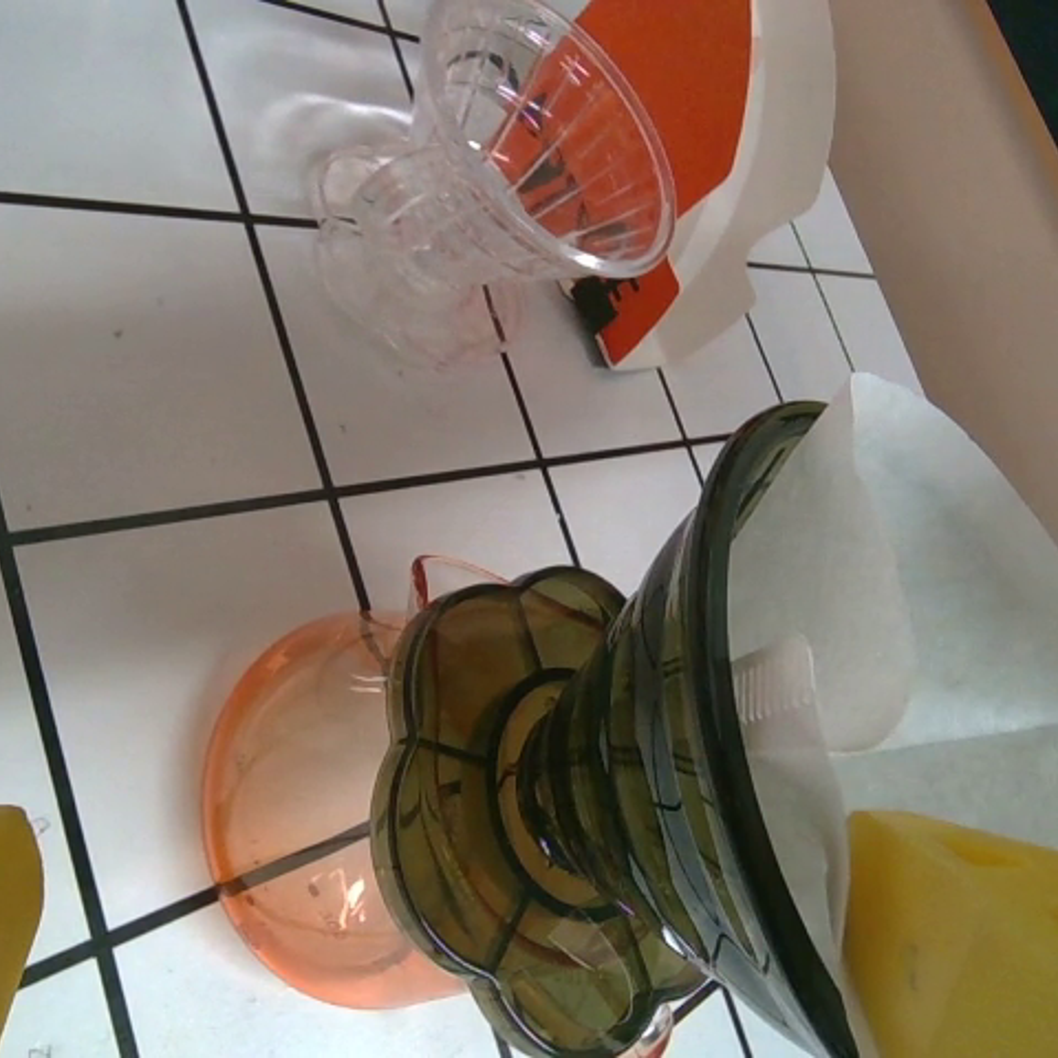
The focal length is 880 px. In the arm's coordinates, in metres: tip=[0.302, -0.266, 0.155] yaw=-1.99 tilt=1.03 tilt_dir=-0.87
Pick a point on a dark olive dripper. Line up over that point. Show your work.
Dark olive dripper: at (576, 858)
Going straight down, the gripper lands at: (62, 888)
Error right in the picture ≈ 0.059 m
Error up in the picture ≈ 0.005 m
Picture right, in the arm's axes = (cos(yaw), sin(yaw)) = (cos(-1.99), sin(-1.99)) = (-0.407, -0.913)
Picture up, in the arm's axes = (-sin(yaw), cos(yaw)) = (0.913, -0.407)
Move = error right · picture right + error up · picture up = 0.059 · (-0.407, -0.913) + 0.005 · (0.913, -0.407) = (-0.019, -0.056) m
Goal = tip + move = (0.302, -0.266) + (-0.019, -0.056) = (0.283, -0.322) m
Distance to move = √((-0.019)² + (-0.056)²) = 0.059 m
Lined up before the move (within 0.02 m)? 0.059 ≥ 0.02, so no
